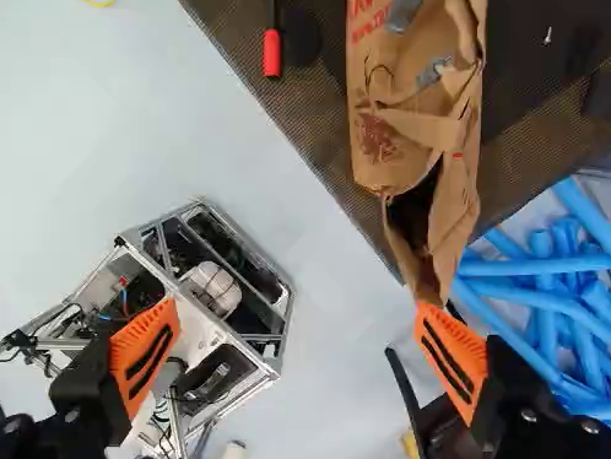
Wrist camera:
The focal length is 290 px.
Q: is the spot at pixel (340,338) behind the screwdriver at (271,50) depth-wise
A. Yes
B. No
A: A.
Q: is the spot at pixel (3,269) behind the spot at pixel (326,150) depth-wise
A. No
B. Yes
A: B.
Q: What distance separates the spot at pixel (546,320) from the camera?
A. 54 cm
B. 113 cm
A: B.
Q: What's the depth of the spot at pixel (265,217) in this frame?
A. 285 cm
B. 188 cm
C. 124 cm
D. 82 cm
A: C.
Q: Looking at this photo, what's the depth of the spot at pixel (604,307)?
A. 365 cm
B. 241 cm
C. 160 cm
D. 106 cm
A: D.
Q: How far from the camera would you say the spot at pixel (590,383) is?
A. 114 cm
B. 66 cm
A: A.
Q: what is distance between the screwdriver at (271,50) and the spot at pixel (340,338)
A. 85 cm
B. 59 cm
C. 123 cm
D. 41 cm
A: C.
